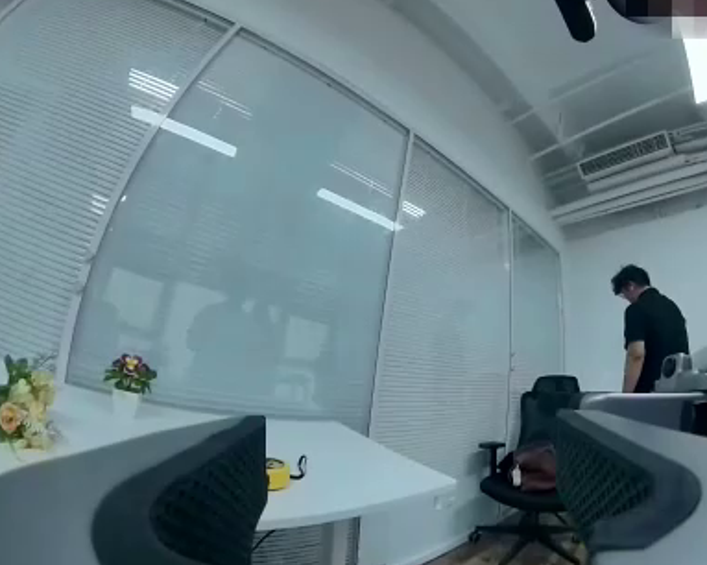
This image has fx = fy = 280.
How far into the scene is pixel 198,397, counting from the camera? Tell me briefly.
The range from the camera to pixel 198,397 is 0.84 m.
Depth reading at pixel 562,307? Tell me briefly.
Looking through the camera, pixel 562,307 is about 2.24 m away.
depth from camera for pixel 421,39
Tell me briefly.
The camera sees pixel 421,39 at a depth of 1.74 m.
How far is pixel 528,52 from me, looking through this camera? Tell me briefly.
The picture puts pixel 528,52 at a depth of 1.51 m.
In the actual world, pixel 528,52 is how far from pixel 503,215? Use a full sentence.
In the real scene, pixel 528,52 and pixel 503,215 are separated by 1.37 m, point to point.
Quick one: depth of pixel 335,290? Tell me briefly.
Pixel 335,290 is at a depth of 1.14 m.
